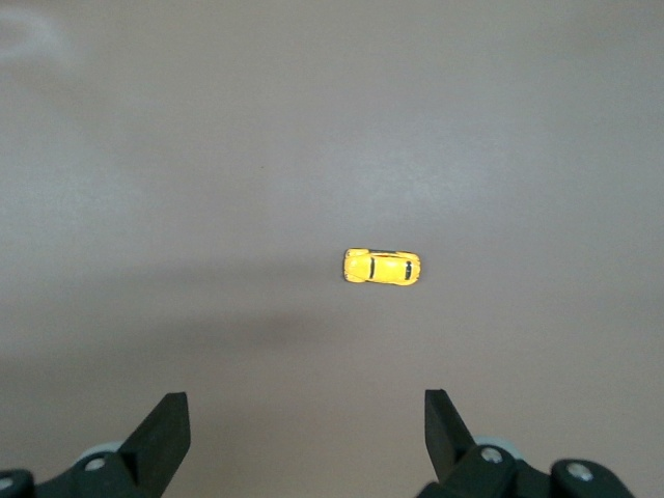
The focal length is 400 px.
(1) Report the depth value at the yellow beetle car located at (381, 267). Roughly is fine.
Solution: It's about 54 centimeters away.
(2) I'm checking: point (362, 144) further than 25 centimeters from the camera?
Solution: yes
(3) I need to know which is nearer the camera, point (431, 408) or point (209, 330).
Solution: It's point (431, 408).
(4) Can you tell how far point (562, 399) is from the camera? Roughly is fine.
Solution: About 59 centimeters.
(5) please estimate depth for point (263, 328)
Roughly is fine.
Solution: Roughly 59 centimeters.
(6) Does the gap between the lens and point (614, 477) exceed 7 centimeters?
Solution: yes
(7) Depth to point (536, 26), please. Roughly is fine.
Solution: Approximately 54 centimeters.
